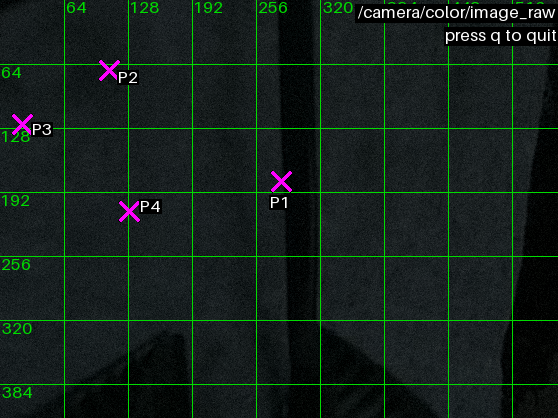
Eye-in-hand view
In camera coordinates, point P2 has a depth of 12 centimeters.
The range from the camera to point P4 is 13 centimeters.
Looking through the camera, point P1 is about 16 centimeters away.
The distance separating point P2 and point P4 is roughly 2 centimeters.
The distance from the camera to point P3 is 11 centimeters.
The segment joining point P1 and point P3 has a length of 6 centimeters.
